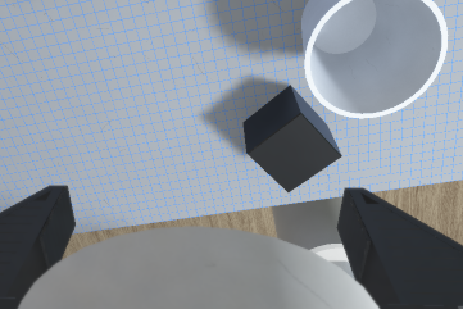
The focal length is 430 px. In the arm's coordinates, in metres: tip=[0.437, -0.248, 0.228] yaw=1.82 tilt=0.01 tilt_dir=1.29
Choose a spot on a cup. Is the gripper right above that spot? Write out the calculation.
Cup: at (371, 46)
Where the gripper would land: (209, 28)
Gap right in the image ≈ 0.110 m
Gap up in the image ≈ -0.008 m
Image right, in the arm's axes = (cos(yaw), sin(yaw)) = (cos(1.82), sin(1.82)) = (-0.247, 0.969)
Image up, in the arm's axes = (-sin(yaw), cos(yaw)) = (-0.969, -0.247)
Move = gap right · image right + gap up · image up = 0.110 · (-0.247, 0.969) + (-0.008) · (-0.969, -0.247) = (-0.019, 0.109) m
New position = tip + move = (0.437, -0.248) + (-0.019, 0.109) = (0.418, -0.139) m
Length of the move = √((-0.019)² + 0.109²) = 0.111 m
Lined up (within 0.02 m)? 0.111 ≥ 0.02, so no
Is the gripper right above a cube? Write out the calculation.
Cube: at (289, 140)
Where the gripper would land: (209, 28)
Gap right in the image ≈ 0.055 m
Gap up in the image ≈ -0.064 m
Image right, in the arm's axes = (cos(yaw), sin(yaw)) = (cos(1.82), sin(1.82)) = (-0.247, 0.969)
Image up, in the arm's axes = (-sin(yaw), cos(yaw)) = (-0.969, -0.247)
Move = gap right · image right + gap up · image up = 0.055 · (-0.247, 0.969) + (-0.064) · (-0.969, -0.247) = (0.048, 0.069) m
New position = tip + move = (0.437, -0.248) + (0.048, 0.069) = (0.485, -0.179) m
Length of the move = √(0.048² + 0.069²) = 0.084 m
Lined up (within 0.02 m)? 0.084 ≥ 0.02, so no
